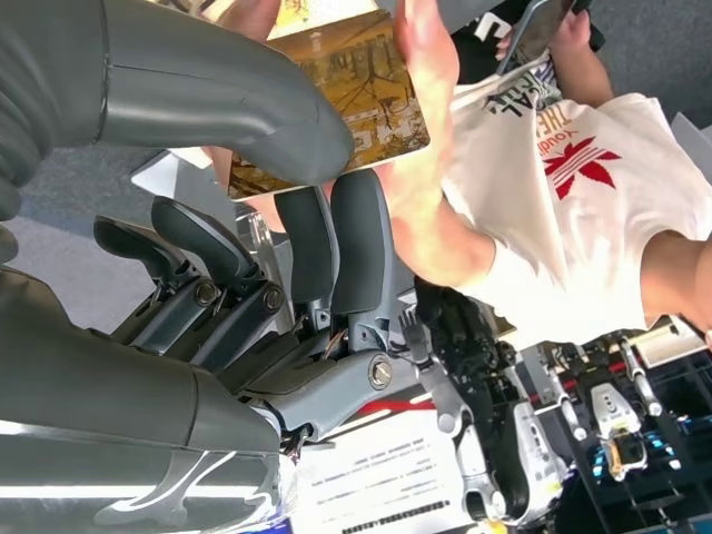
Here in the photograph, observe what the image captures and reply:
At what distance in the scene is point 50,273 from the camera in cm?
202.5

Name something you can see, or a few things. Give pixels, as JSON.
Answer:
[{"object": "brown printed card", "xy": [367, 90]}]

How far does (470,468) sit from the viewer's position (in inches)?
64.48

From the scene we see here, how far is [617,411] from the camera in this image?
144.09 inches

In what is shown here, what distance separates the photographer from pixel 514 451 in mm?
1709

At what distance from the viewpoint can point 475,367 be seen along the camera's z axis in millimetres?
1869

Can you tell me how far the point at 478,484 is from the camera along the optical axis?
1602mm

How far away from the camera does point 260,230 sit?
6.933 feet
